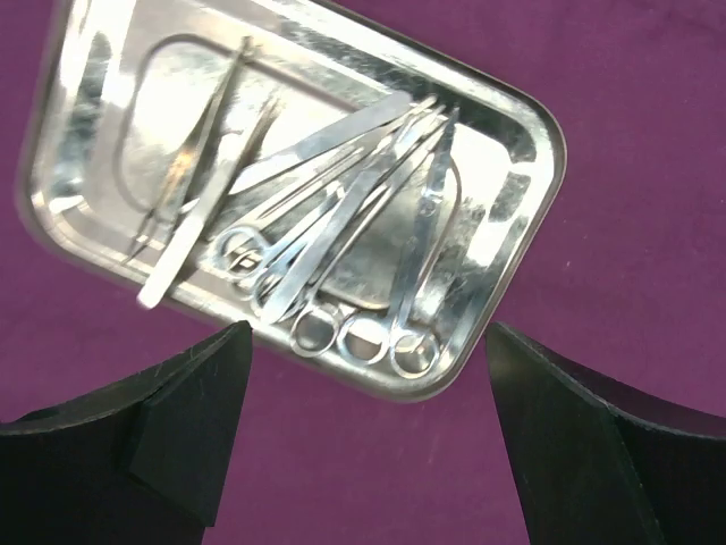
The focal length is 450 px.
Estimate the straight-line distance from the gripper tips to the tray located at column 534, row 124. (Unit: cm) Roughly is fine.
approx. 13 cm

